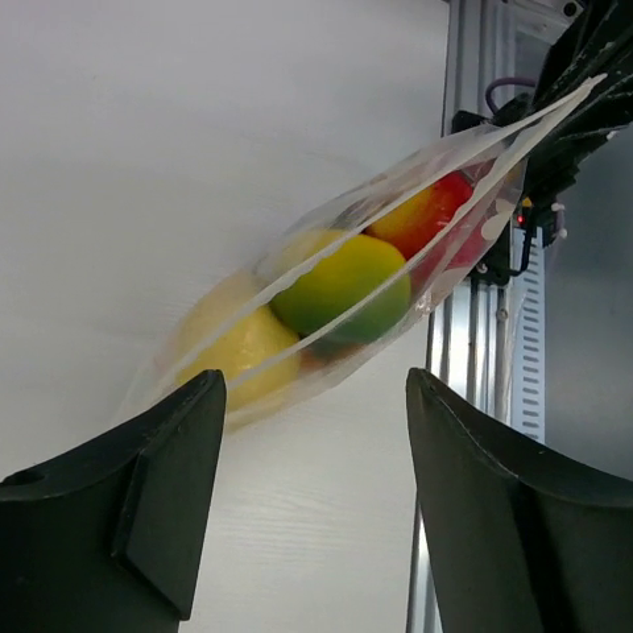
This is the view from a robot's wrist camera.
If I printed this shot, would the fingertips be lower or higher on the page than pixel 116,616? higher
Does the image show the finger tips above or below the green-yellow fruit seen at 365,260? below
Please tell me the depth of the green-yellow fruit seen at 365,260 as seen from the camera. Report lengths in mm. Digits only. 262
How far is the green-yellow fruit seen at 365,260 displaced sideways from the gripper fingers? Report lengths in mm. 26 right
